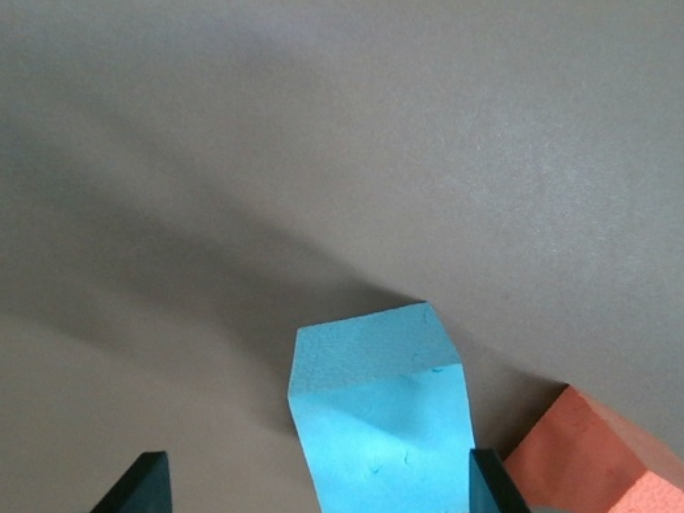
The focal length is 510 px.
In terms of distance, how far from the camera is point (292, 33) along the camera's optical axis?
0.622ft

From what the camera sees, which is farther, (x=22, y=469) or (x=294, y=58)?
(x=22, y=469)

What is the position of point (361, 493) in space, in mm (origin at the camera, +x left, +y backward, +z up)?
(-7, -175, -83)

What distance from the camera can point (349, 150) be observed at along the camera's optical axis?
0.201 meters

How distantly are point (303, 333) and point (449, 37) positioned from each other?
0.130 metres

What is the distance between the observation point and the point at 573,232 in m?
0.211

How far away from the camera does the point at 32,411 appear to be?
0.756ft

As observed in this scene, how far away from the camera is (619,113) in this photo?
0.649 feet

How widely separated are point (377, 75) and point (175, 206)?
9.5cm

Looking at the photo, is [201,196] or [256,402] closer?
[201,196]

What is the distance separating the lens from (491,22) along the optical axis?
0.189 meters

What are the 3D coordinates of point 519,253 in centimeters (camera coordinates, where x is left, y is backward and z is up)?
(-7.5, -21.3, 0.1)

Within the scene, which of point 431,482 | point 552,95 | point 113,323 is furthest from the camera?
point 113,323

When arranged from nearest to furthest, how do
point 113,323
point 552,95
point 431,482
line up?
point 431,482, point 552,95, point 113,323

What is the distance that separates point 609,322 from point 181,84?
0.205 meters

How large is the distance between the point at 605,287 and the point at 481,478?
126 millimetres

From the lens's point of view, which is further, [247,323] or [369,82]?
[247,323]

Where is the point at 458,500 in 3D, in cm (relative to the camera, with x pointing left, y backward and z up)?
(-4.2, -17.7, -8.7)

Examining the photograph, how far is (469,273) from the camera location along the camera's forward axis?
0.706ft

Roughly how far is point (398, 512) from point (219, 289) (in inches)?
4.42

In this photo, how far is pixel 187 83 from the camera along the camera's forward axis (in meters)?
0.194

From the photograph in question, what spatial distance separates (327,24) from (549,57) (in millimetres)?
85

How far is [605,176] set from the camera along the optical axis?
205mm
